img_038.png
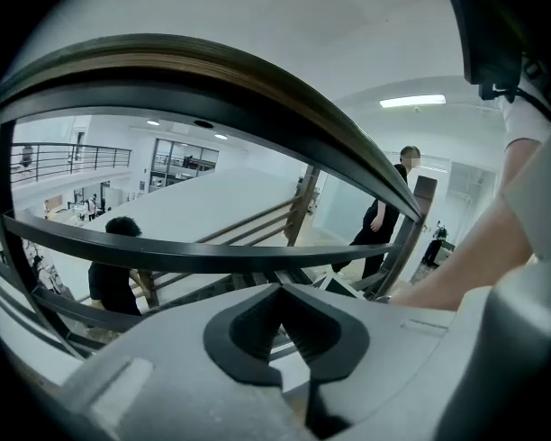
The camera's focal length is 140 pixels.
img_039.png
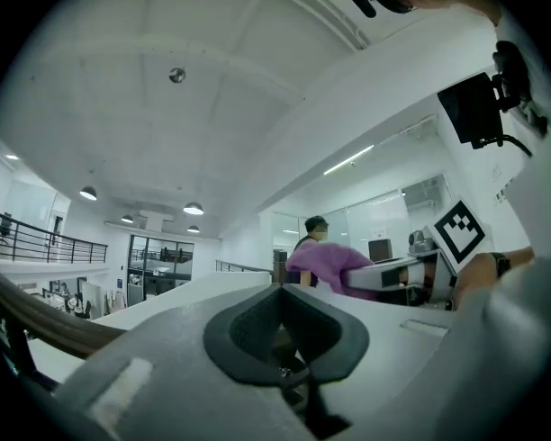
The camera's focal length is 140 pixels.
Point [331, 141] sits 119 cm from the camera.
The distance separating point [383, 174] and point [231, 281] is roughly 331 cm.
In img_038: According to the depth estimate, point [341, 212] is 332 cm from the camera.
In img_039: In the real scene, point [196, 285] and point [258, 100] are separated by 297 cm, point to point.
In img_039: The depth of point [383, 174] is 226 cm.
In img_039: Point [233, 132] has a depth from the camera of 255 cm.
